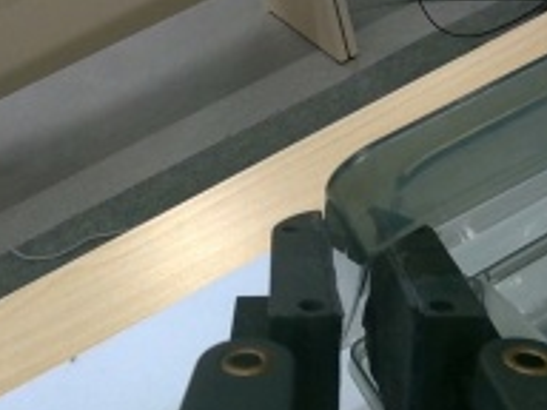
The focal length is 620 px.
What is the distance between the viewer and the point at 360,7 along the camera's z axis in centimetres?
197.5

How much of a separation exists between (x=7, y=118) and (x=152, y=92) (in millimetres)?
574

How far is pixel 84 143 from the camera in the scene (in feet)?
6.171

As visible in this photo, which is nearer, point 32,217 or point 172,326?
point 172,326

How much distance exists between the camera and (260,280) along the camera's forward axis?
0.286 metres

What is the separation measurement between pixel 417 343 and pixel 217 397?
0.027 metres

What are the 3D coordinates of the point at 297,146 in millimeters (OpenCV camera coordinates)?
(16, -37, 393)

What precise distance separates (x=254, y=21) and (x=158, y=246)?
1913 mm

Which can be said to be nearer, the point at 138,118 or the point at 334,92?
the point at 334,92

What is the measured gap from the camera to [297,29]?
6.525 feet

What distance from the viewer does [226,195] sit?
14.87 inches

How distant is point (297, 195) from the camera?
0.356m

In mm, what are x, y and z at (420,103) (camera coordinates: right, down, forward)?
(92, -63, 384)

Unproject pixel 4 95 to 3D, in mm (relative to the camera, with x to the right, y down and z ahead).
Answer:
(-626, -255, 1472)

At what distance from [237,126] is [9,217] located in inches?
26.15

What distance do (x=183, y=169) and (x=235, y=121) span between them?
0.215 m

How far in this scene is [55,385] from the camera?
278 millimetres

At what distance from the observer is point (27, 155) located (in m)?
1.946

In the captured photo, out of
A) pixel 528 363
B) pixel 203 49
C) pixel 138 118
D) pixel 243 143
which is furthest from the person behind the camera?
pixel 203 49

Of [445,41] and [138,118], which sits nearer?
[445,41]

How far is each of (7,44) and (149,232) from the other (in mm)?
1220

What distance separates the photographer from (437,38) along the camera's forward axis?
1.691 m

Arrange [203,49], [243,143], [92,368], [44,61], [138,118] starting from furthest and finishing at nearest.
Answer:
[203,49] → [138,118] → [243,143] → [44,61] → [92,368]
